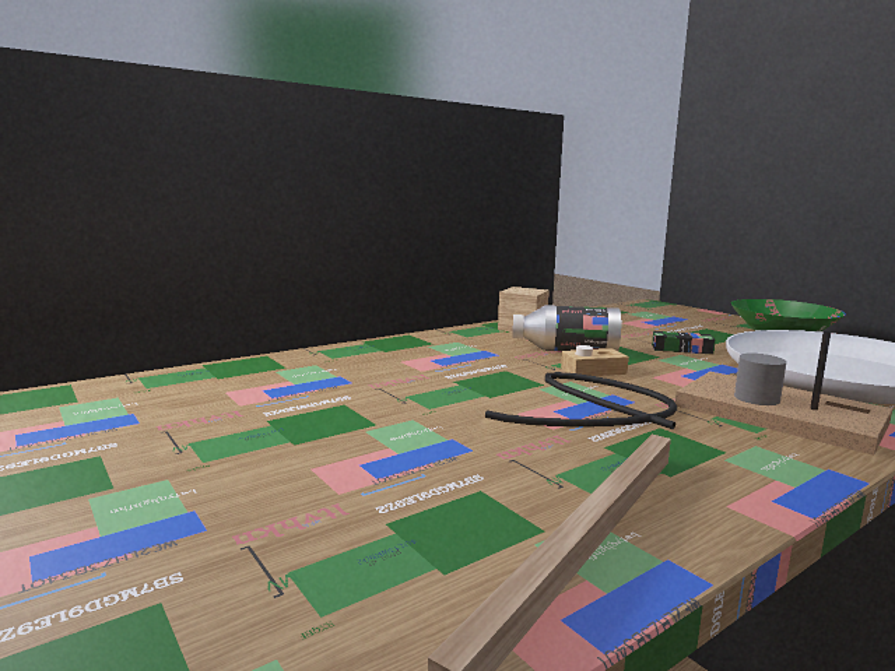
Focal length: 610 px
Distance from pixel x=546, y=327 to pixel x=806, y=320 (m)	0.344 m
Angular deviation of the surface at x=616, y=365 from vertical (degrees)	1°
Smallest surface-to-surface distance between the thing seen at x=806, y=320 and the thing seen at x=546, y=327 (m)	0.196 m
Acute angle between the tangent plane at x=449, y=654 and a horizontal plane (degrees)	0°
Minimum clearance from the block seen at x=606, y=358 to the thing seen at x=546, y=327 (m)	0.027 m
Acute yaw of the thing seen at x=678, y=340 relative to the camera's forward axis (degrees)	79°
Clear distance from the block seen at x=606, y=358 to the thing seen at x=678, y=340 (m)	0.101 m
